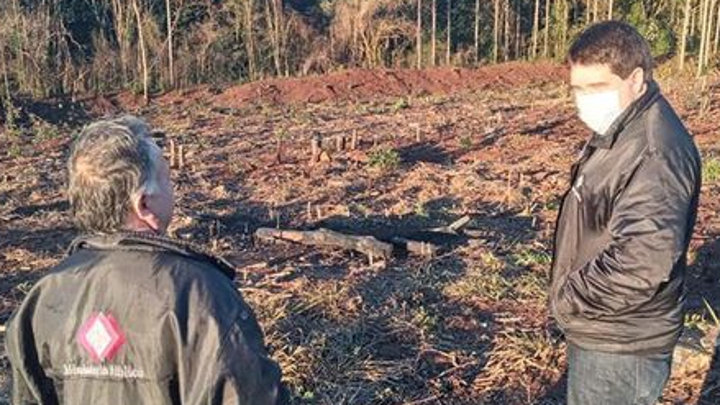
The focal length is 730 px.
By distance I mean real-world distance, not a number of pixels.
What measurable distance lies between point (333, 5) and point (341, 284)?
885 inches

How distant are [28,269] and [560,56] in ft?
74.5

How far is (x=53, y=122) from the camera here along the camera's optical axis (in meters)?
16.7

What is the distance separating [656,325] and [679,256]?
25cm

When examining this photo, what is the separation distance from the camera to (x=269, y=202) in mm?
8574

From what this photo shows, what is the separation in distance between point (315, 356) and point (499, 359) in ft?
3.61

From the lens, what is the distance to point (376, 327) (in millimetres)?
4854

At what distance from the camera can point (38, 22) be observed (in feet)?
66.0

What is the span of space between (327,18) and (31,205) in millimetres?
19552

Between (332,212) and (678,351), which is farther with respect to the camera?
(332,212)

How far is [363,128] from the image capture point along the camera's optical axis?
13.8 meters

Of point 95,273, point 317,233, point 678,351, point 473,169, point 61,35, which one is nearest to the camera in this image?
point 95,273

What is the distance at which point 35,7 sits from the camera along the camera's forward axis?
70.6 feet

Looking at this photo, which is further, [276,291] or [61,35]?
[61,35]

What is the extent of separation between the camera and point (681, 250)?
6.84 feet

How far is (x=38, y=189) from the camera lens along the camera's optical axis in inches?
373

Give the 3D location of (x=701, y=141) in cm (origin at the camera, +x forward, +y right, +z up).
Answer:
(1088, 521, 93)

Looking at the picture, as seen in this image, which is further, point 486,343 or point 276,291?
point 276,291

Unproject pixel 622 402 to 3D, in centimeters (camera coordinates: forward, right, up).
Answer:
(220, 81, -61)

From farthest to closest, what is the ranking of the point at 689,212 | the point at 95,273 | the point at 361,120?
the point at 361,120 → the point at 689,212 → the point at 95,273

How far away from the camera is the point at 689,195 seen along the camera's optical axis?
209 centimetres

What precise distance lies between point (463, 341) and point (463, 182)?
14.7ft

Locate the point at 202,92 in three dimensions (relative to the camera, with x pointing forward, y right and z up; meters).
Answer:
(20.18, -4.31, 3.02)
